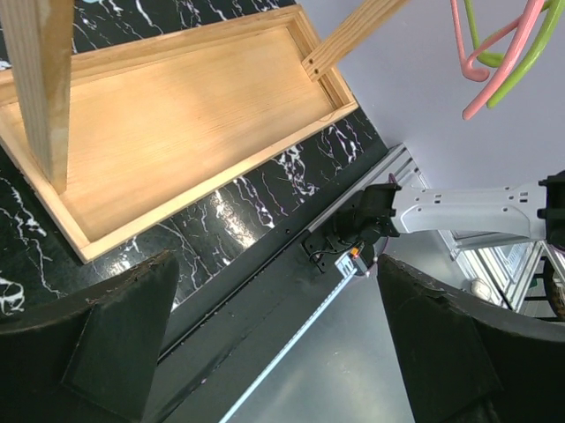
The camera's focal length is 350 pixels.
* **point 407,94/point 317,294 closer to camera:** Point 317,294.
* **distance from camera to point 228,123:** 58.7 cm.
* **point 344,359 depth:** 60.8 cm.
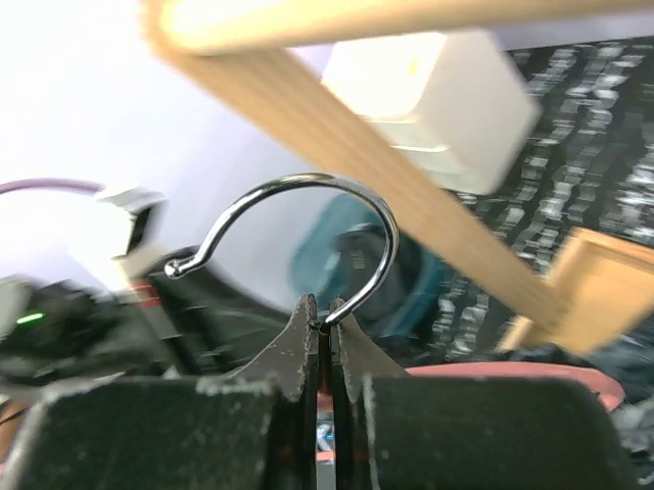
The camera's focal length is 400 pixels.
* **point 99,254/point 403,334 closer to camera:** Point 99,254.
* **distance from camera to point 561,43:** 73.3 cm.
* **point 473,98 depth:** 62.7 cm.
